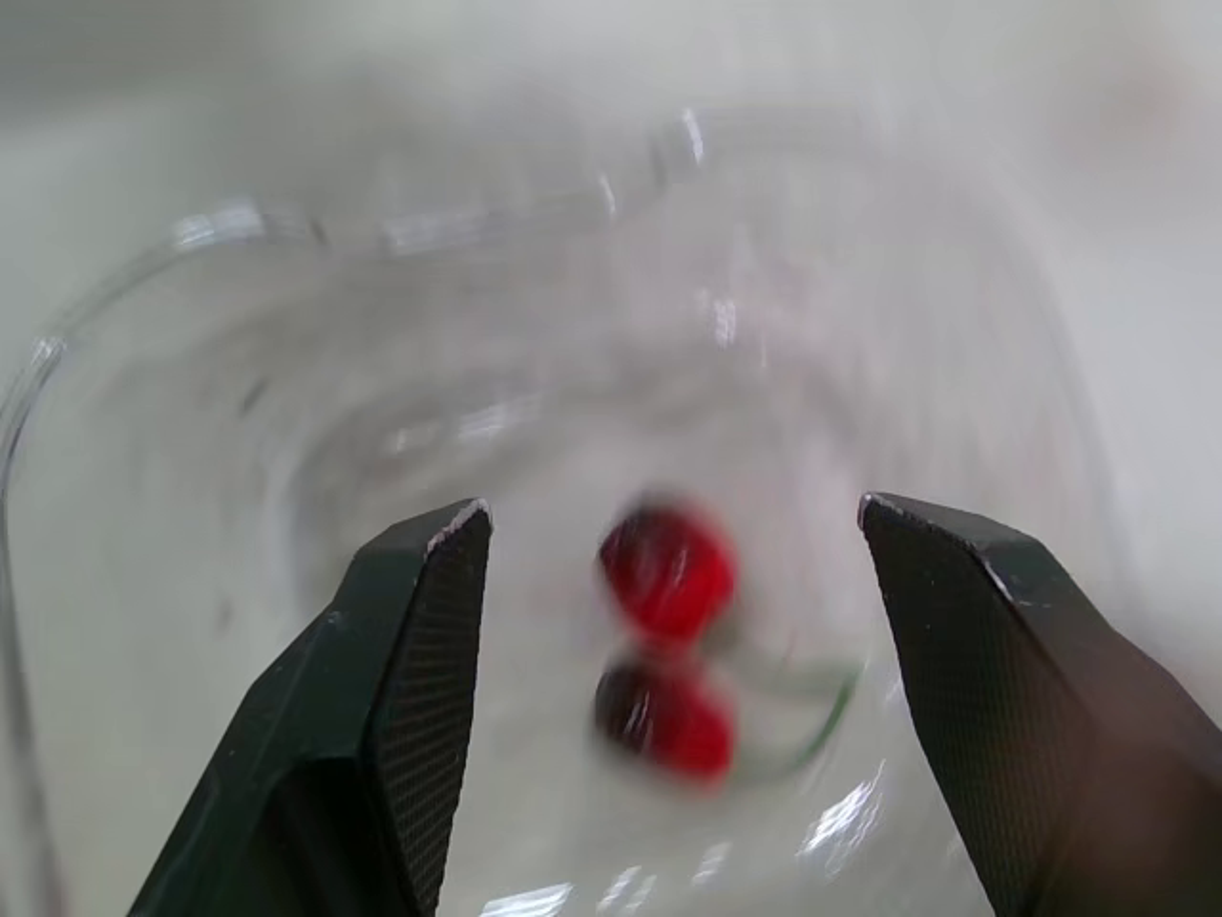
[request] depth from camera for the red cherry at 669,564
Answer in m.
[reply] I'd say 0.181m.
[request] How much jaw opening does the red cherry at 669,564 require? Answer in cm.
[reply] Around 3.2cm across.
